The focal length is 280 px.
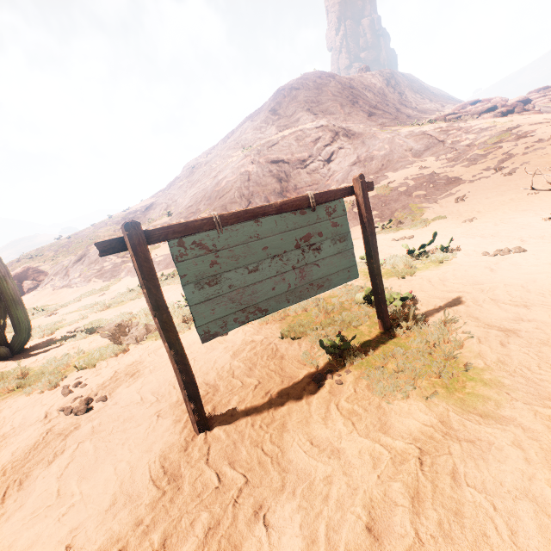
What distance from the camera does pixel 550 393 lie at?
239cm

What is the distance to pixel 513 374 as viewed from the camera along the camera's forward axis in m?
2.70

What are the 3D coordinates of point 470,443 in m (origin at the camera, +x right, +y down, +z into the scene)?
(1.51, 1.30, 2.13)

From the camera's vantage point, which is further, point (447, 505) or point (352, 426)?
point (352, 426)

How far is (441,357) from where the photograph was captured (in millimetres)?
3164

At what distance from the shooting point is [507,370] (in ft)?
9.09

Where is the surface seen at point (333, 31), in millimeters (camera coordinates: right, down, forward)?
(16031, -67331, 76000)

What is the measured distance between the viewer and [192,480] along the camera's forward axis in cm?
235

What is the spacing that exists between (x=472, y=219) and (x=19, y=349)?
634 inches

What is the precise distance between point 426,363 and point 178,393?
125 inches

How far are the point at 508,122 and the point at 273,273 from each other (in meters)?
25.2

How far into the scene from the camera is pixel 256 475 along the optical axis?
2.27 m

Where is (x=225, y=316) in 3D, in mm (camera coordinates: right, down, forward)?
(-551, 455, 3068)

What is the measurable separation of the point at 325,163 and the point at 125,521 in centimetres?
2683

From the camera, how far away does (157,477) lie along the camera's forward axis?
2.46m

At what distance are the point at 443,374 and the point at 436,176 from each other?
59.8ft

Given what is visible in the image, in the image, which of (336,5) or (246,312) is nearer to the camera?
(246,312)

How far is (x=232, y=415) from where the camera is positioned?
122 inches

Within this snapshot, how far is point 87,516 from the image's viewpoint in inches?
84.6

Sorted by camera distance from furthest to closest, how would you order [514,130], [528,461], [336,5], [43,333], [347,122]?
[336,5] → [347,122] → [514,130] → [43,333] → [528,461]

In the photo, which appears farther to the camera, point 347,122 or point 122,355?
point 347,122

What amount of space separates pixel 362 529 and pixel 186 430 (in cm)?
198

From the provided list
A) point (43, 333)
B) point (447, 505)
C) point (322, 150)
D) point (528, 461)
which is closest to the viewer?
point (447, 505)
